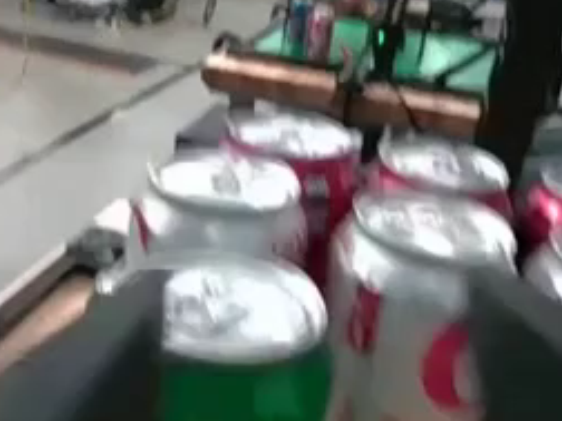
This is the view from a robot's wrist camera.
the spot at <195, 388> distance from lens: 16 centimetres.
the spot at <83, 402> distance from lens: 7 centimetres.
the spot at <150, 288> distance from lens: 10 centimetres.
the spot at <449, 346> distance from lens: 23 centimetres.
the spot at <68, 14> distance from lens: 557 centimetres.
the spot at <23, 286> distance from lens: 67 centimetres.
depth at the spot at <384, 272>: 23 centimetres.
direct distance the spot at <83, 402>–the spot at <150, 288>: 3 centimetres.
